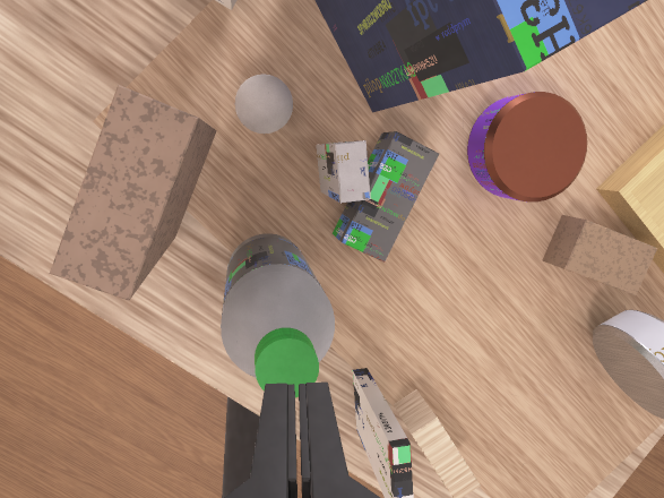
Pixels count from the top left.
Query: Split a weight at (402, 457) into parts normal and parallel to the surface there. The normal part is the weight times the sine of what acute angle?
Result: 90 deg.
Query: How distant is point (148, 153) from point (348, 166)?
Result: 5 inches.
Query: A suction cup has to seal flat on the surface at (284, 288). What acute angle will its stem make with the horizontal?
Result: 31 deg.
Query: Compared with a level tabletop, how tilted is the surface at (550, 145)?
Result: 0 deg.
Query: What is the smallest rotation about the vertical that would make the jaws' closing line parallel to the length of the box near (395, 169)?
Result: 63 deg.
